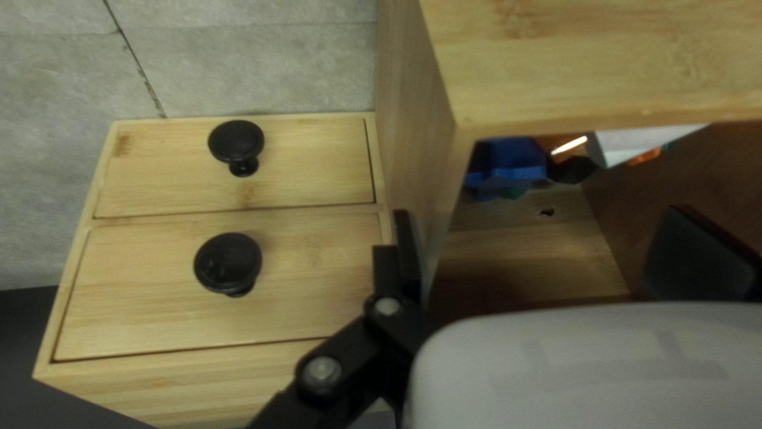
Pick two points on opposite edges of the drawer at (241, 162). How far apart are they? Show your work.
Real size ≈ 15.6 cm
Edge pixels: (105, 170), (368, 155)
Apparent size = √((368 − 105)² + (170 − 155)²) = 263 px
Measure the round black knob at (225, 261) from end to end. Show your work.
Real size ≈ 3.0 cm
Edge pixels: (197, 253), (259, 271)
Apparent size = √((259 − 197)² + (271 − 253)²) = 65 px
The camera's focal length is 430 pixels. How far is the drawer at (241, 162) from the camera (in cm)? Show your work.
Depth = focal length × real size ÷ apparent size = 430 × 15.6 ÷ 263 = 25.5 cm
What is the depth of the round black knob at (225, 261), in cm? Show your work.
Depth = focal length × real size ÷ apparent size = 430 × 3.0 ÷ 65 = 19.8 cm
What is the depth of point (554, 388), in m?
0.069
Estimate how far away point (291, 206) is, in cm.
24.6
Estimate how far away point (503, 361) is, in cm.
7.4
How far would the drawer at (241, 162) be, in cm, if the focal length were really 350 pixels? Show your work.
Depth = focal length × real size ÷ apparent size = 350 × 15.6 ÷ 263 = 20.8 cm
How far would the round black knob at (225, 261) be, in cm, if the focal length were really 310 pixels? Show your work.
Depth = focal length × real size ÷ apparent size = 310 × 3.0 ÷ 65 = 14.3 cm
